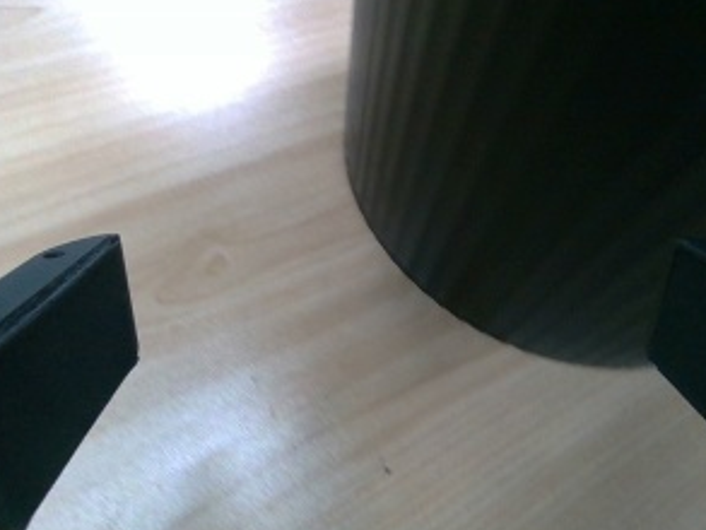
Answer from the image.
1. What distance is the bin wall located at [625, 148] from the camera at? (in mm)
109
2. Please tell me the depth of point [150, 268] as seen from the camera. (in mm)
187
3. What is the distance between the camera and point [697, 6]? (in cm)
7.5
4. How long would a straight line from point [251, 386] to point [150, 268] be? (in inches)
2.3
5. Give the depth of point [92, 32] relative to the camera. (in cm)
24.4
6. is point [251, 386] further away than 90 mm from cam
Yes
